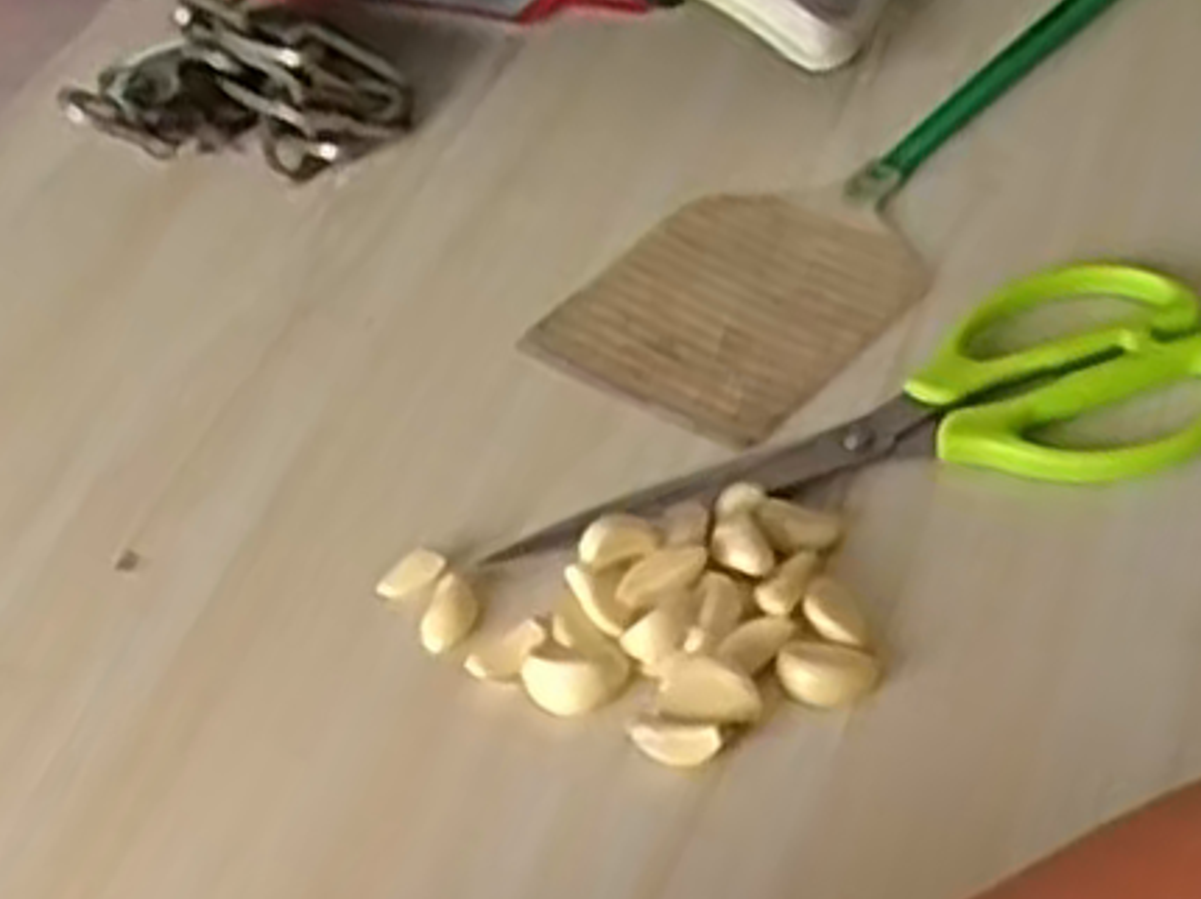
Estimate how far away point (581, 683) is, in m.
0.533
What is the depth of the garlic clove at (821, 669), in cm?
53.4
